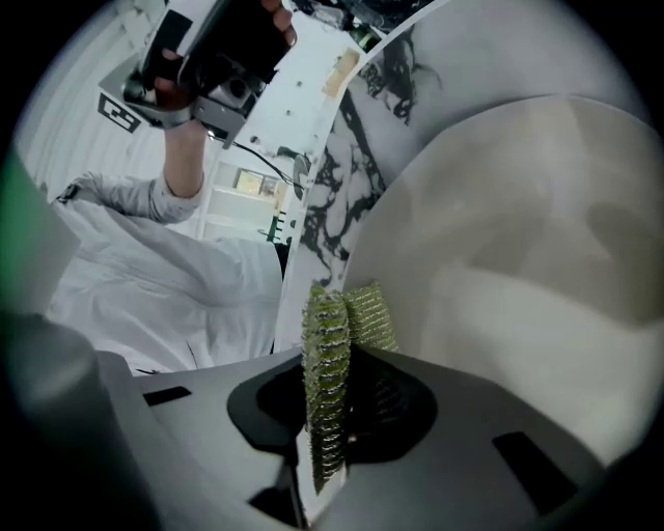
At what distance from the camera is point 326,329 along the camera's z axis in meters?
0.08

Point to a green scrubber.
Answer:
(359,316)

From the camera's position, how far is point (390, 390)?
59 millimetres

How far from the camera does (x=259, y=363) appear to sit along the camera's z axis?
0.07m

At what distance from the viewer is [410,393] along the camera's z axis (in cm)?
5.0

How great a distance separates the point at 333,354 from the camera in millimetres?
74

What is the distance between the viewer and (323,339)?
7.4 centimetres

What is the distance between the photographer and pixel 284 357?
0.08 metres
